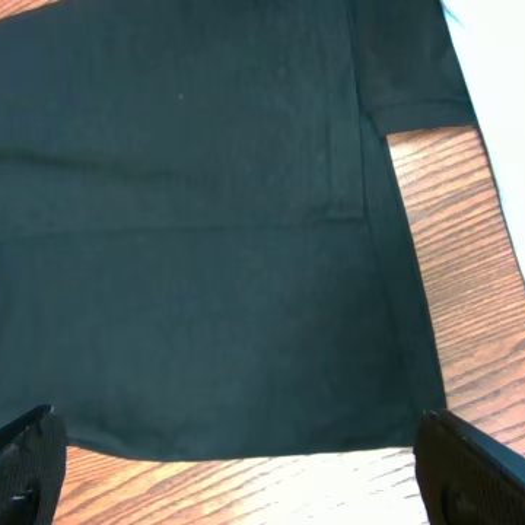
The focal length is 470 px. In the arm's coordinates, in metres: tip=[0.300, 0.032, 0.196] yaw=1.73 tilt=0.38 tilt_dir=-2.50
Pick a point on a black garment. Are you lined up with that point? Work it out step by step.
Black garment: at (92, 226)
Spot straight below the gripper: (299, 286)
Offset right in the image ≈ -0.141 m
Offset up in the image ≈ 0.035 m
Image right, in the arm's axes = (cos(yaw), sin(yaw)) = (cos(1.73), sin(1.73)) = (-0.159, 0.987)
Image up, in the arm's axes = (-sin(yaw), cos(yaw)) = (-0.987, -0.159)
Move = offset right * image right + offset up * image up = -0.141 * (-0.159, 0.987) + 0.035 * (-0.987, -0.159) = (-0.012, -0.145) m
New position = tip + move = (0.300, 0.032) + (-0.012, -0.145) = (0.288, -0.113) m
Distance to move = sqrt((-0.012)^2 + (-0.145)^2) = 0.145 m
Lined up (within 0.02 m)? 0.145 >= 0.02, so no
